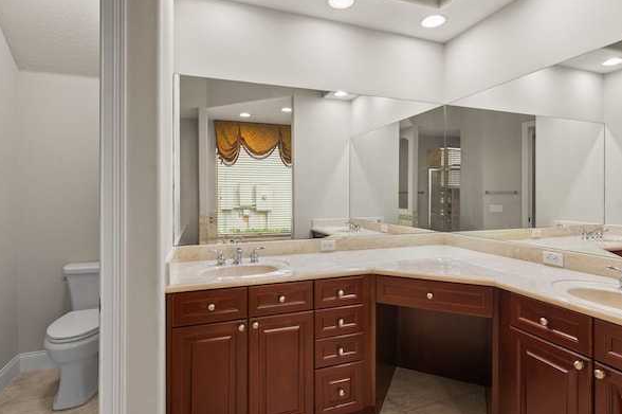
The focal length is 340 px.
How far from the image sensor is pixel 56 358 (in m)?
1.85

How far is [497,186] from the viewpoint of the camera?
243 centimetres

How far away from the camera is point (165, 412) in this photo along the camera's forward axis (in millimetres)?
1548

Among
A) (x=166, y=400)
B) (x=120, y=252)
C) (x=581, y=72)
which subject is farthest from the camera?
(x=581, y=72)

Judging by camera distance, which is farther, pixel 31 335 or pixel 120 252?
pixel 31 335

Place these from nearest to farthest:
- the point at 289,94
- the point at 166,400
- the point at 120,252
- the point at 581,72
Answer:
the point at 120,252
the point at 166,400
the point at 581,72
the point at 289,94

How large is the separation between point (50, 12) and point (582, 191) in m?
2.98

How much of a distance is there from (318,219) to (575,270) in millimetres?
1572

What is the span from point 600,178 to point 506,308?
868 mm

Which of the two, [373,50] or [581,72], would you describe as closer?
[581,72]

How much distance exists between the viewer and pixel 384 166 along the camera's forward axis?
272cm

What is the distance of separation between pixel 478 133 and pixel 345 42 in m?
1.22

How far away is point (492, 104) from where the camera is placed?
2.43m

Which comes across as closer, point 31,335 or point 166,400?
point 166,400

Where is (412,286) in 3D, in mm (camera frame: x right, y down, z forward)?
(564, 442, 1884)

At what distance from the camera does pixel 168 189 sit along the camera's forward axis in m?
1.76

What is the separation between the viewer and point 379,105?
2655mm

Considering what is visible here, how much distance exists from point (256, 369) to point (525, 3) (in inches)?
107

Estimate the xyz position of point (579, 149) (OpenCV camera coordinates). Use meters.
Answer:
(1.50, -0.32, 1.87)

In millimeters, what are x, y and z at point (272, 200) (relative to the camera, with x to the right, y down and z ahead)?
(-270, -45, 2383)

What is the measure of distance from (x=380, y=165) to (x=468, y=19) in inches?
48.7

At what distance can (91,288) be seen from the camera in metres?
2.15

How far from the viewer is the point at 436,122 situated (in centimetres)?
279
